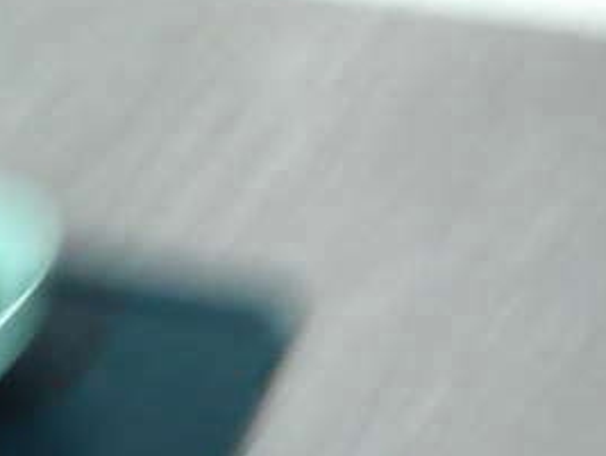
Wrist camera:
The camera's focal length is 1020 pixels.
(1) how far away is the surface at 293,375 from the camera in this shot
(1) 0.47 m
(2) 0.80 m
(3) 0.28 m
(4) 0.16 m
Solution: 1
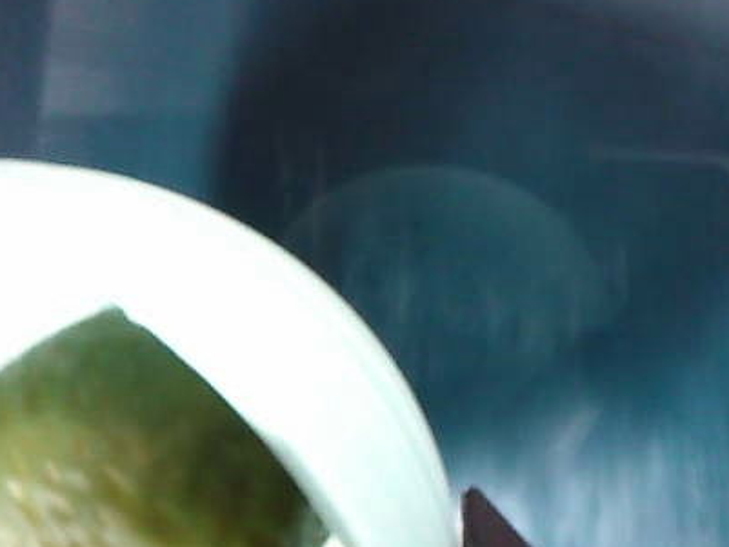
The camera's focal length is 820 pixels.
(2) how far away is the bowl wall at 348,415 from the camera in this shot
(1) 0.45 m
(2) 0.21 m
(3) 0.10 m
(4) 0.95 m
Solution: 3
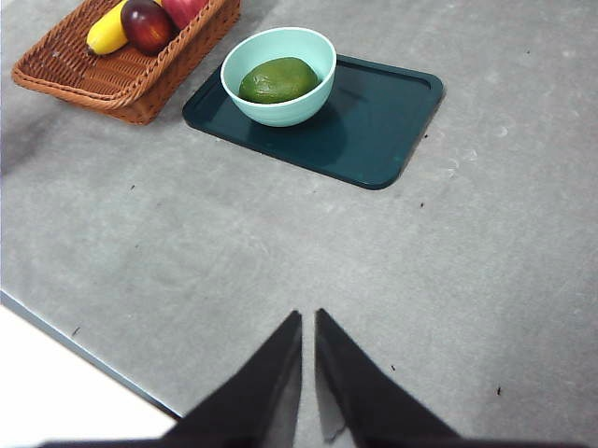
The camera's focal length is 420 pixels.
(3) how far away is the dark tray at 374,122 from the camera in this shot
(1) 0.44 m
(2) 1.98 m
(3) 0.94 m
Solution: 1
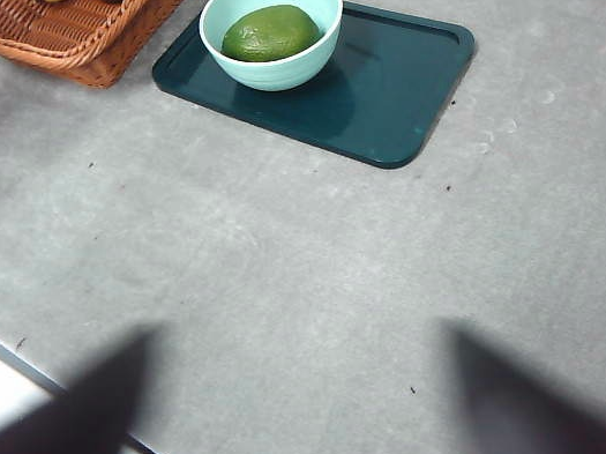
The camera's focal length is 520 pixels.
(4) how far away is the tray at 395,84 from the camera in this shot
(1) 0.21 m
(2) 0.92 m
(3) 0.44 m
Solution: 3
